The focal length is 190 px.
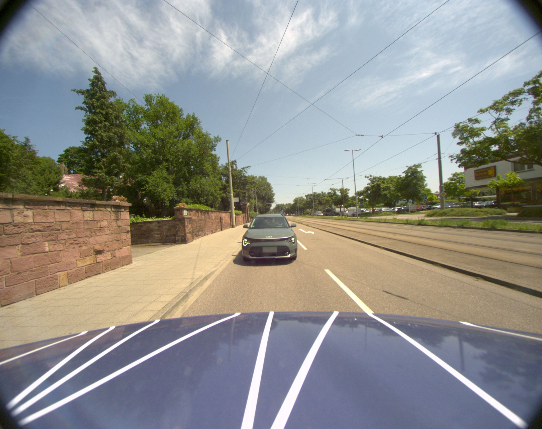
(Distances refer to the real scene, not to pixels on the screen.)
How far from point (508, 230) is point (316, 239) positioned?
29.8 ft

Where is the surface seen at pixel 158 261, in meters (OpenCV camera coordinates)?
(-4.27, 1.69, 7.18)

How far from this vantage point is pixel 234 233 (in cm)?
1702

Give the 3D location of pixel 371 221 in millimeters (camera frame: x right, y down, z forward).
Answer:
(11195, 604, 21381)

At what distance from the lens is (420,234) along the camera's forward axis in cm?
1106

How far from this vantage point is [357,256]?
23.5 feet

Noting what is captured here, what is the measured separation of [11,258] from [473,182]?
41.0 metres

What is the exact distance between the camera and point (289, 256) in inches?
228

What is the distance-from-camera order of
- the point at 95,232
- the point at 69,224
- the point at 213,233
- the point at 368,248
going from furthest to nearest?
1. the point at 213,233
2. the point at 368,248
3. the point at 95,232
4. the point at 69,224

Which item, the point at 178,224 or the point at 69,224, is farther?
the point at 178,224

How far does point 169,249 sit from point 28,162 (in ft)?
93.8

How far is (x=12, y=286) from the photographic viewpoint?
11.1 feet

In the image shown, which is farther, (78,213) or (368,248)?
(368,248)

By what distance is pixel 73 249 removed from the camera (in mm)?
4440

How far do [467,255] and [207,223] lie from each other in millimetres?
14181

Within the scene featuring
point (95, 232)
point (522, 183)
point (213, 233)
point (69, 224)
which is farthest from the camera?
point (522, 183)

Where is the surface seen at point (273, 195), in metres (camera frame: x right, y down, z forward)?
(0.71, -8.40, 74.80)

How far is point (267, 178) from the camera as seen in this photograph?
262ft

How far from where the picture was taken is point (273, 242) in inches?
221

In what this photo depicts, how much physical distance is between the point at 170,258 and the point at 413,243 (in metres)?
10.6

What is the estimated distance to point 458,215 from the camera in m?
21.4

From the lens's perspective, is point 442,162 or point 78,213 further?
point 442,162

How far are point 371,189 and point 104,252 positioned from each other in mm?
44716
